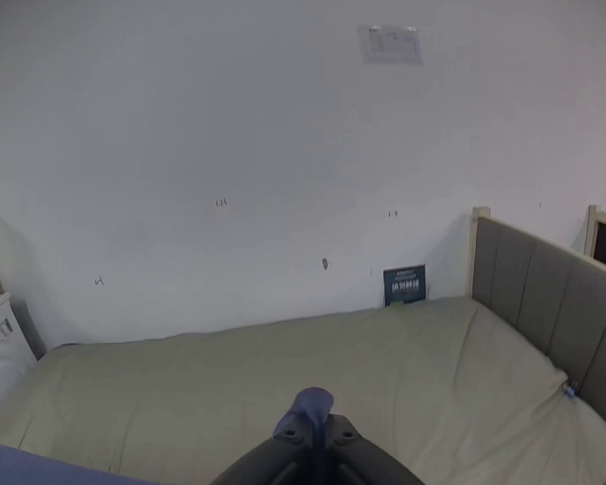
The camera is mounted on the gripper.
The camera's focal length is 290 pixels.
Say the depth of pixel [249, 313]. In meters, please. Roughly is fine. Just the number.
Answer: 1.12
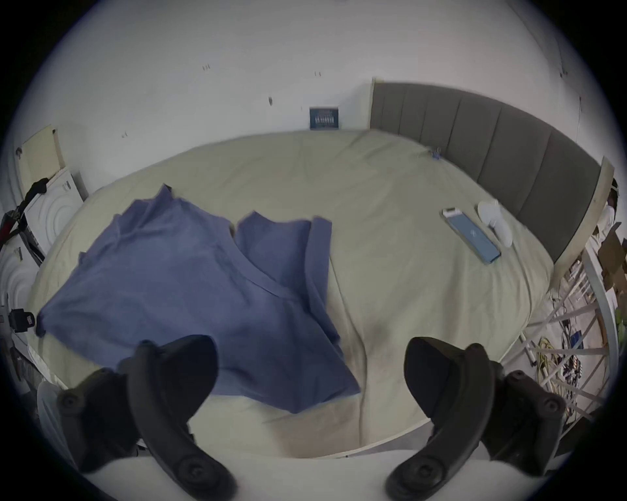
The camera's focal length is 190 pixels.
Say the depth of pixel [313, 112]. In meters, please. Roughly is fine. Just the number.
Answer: 0.89
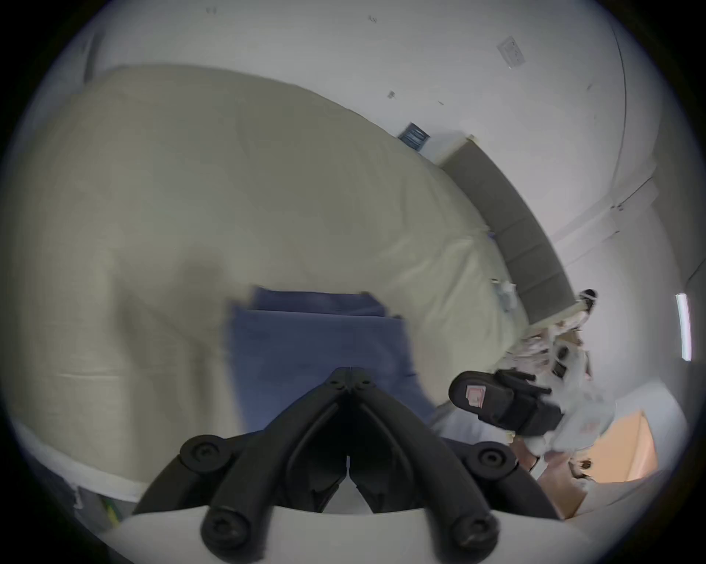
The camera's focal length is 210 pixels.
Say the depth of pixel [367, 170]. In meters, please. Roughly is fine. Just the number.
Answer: 0.52
